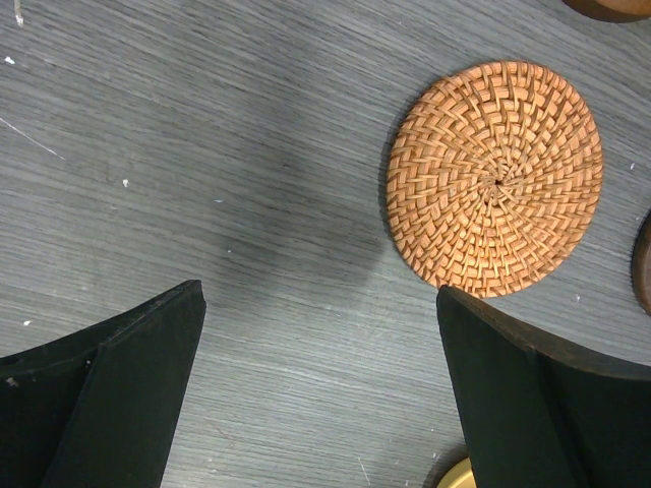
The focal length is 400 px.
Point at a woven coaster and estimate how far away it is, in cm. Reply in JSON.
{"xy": [495, 170], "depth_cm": 17.7}
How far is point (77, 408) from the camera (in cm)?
7.3
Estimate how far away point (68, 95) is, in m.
0.147
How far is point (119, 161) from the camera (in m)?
0.155
